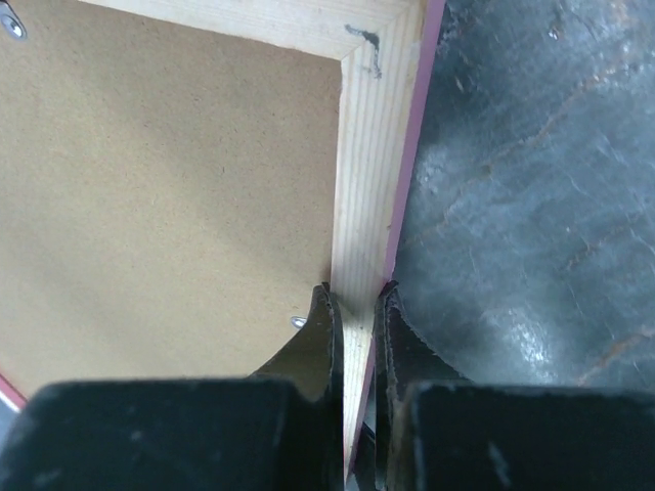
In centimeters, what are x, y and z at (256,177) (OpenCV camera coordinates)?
(-2.8, -2.7, 18.0)

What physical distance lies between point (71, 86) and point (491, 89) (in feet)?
0.521

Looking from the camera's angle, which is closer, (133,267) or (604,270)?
(604,270)

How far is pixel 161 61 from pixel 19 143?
9.9cm

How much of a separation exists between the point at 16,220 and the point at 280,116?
0.604ft

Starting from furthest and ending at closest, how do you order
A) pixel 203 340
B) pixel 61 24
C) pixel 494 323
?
pixel 203 340
pixel 494 323
pixel 61 24

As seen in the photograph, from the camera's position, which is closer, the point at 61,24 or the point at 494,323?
the point at 61,24

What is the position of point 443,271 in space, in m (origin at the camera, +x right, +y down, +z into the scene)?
(0.056, 0.012, 0.207)

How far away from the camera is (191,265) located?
9.19 inches

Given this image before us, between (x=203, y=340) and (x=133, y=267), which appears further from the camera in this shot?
(x=203, y=340)

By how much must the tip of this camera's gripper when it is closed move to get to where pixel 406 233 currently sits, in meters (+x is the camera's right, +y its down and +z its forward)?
(0.024, -0.023, 0.050)

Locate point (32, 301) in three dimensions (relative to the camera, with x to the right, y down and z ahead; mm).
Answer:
(-199, 38, 317)

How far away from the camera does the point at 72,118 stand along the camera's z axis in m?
0.191

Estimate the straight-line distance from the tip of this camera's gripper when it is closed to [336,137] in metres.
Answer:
0.056

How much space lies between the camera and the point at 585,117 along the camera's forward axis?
14.3 centimetres

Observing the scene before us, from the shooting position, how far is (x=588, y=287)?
18.9 centimetres

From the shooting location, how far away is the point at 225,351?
0.929 feet

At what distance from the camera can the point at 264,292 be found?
228mm

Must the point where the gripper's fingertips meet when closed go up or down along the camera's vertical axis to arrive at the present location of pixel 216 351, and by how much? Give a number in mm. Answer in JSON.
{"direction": "down", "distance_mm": 50}

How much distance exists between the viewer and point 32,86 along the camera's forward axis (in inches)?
7.36

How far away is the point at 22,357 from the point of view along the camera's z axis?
0.397 metres

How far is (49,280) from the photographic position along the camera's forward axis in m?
0.291

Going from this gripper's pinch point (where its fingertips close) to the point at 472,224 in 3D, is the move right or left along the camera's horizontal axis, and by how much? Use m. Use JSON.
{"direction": "right", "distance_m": 0.050}

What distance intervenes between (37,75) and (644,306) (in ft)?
0.893

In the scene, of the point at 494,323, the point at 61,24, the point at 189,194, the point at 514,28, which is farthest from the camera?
the point at 494,323

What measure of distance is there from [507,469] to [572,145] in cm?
15.2
